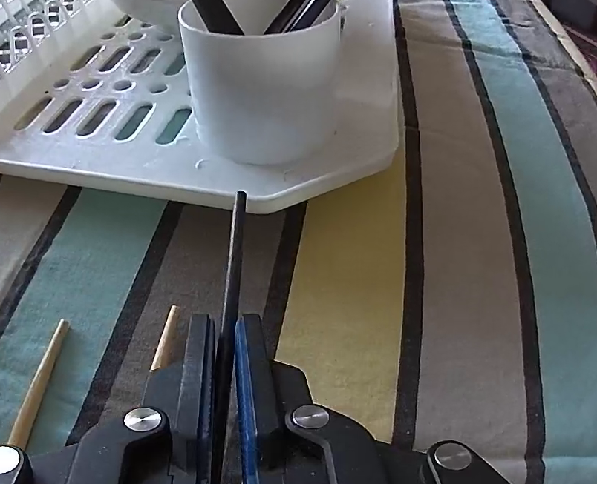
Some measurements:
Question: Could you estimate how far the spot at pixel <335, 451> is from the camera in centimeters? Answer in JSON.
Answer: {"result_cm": 7.3}

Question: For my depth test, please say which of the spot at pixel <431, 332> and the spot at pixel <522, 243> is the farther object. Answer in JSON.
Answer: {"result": "spot at pixel <522, 243>"}

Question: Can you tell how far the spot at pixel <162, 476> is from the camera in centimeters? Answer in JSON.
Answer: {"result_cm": 6.8}

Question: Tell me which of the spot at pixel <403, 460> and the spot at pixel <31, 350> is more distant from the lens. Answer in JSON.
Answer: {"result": "spot at pixel <31, 350>"}

